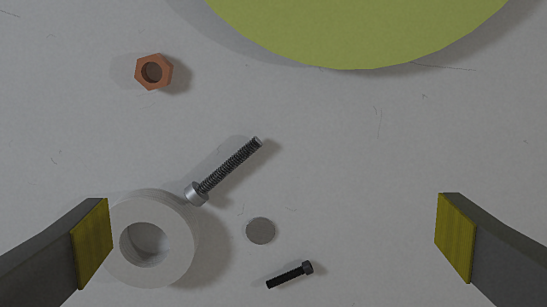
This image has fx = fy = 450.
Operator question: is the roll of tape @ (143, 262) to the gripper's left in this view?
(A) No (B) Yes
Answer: (B)
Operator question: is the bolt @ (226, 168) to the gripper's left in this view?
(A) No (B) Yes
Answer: (B)
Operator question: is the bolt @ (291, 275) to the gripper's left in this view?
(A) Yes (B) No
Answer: (B)
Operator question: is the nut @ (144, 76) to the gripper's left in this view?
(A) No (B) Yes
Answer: (B)
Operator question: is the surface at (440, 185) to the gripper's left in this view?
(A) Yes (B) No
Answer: (B)
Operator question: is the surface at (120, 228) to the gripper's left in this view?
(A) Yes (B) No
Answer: (A)
